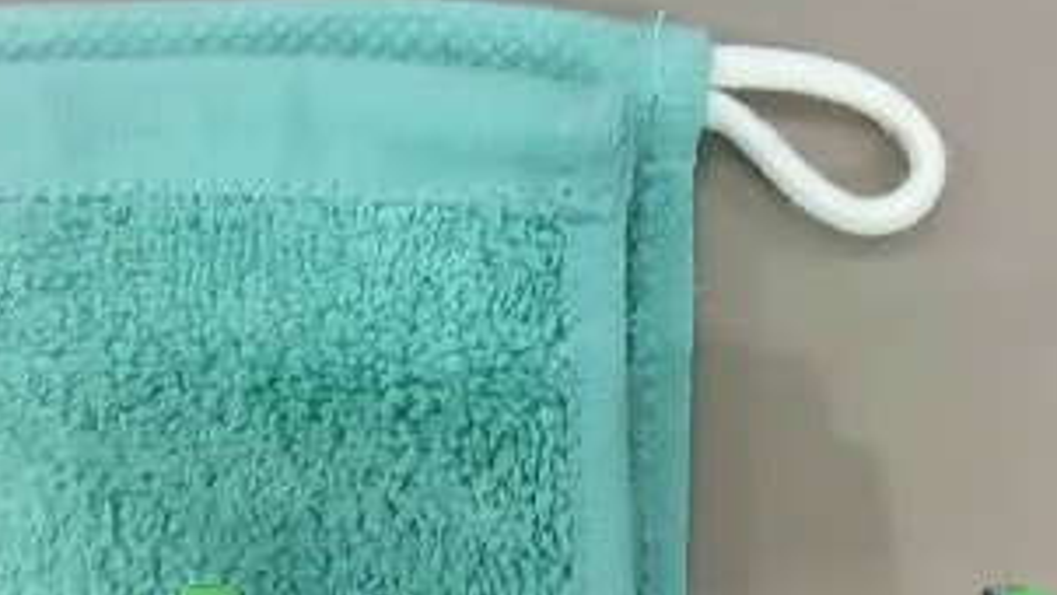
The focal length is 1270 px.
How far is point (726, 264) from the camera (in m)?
0.155
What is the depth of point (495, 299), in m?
0.153
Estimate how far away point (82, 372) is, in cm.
15.5
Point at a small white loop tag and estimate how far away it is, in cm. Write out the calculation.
Pixel: (740, 68)
Opposite edges: (713, 74), (936, 198)
Size in pixels = √((936 - 713)² + (198 - 74)²) = 255 px
True size ≈ 3.1 cm
Distance from the camera = focal length × true size / size in pixels = 1270 × 3.1 / 255 = 15.4 cm
